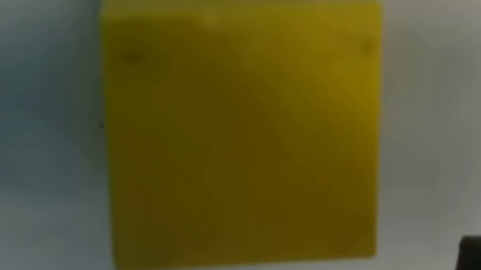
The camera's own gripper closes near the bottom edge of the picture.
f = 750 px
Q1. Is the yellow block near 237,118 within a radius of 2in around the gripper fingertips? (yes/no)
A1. yes

